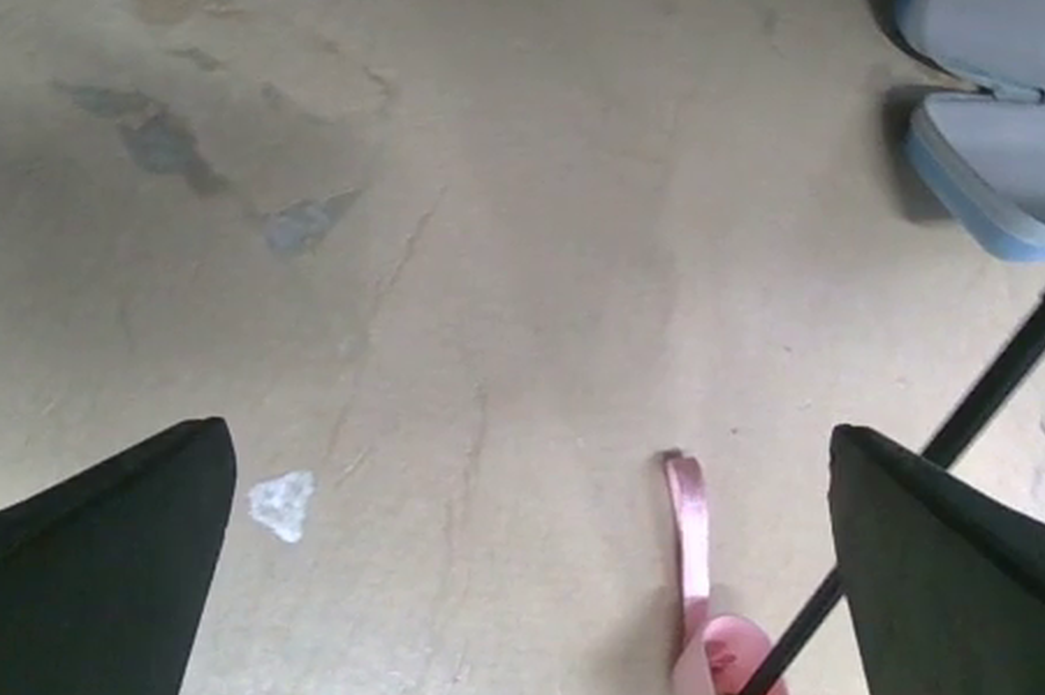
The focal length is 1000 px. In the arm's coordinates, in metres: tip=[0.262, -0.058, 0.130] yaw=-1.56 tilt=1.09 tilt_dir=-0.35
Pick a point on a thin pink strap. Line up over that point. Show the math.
Thin pink strap: at (682, 469)
Spot straight below the gripper: (267, 429)
Gap right in the image: about 0.129 m
Gap up in the image: about -0.012 m
Image right, in the arm's axes = (cos(yaw), sin(yaw)) = (cos(-1.56), sin(-1.56)) = (0.011, -1.000)
Image up, in the arm's axes = (-sin(yaw), cos(yaw)) = (1.000, 0.011)
Move = gap right * image right + gap up * image up = 0.129 * (0.011, -1.000) + (-0.012) * (1.000, 0.011) = (-0.011, -0.129) m
Goal = tip + move = (0.262, -0.058) + (-0.011, -0.129) = (0.251, -0.187) m
Length of the move = sqrt((-0.011)^2 + (-0.129)^2) = 0.129 m
Lined up to begin with (within 0.02 m)? 0.129 >= 0.02, so no
